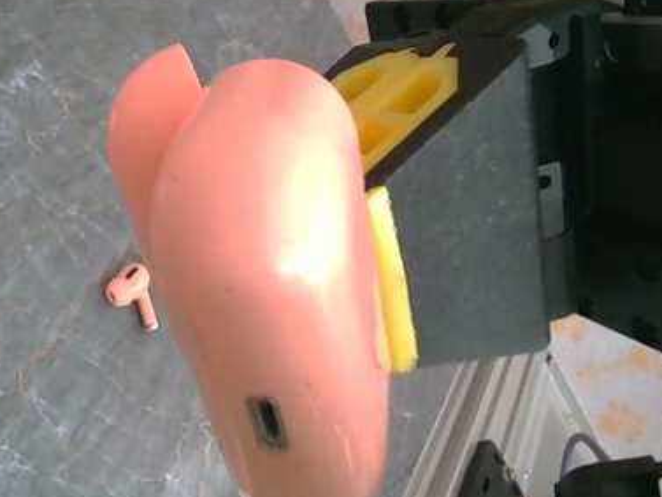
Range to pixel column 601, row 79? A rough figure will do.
0.13 m.
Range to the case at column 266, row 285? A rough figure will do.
0.06 m.
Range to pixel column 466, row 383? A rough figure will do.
0.58 m.
